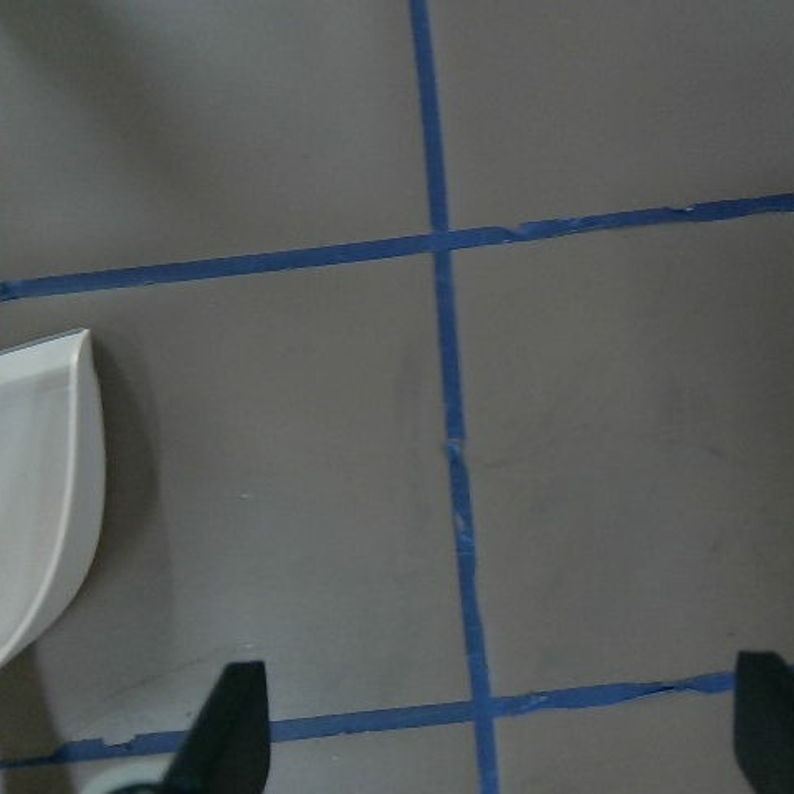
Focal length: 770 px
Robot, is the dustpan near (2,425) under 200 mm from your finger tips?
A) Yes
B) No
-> B
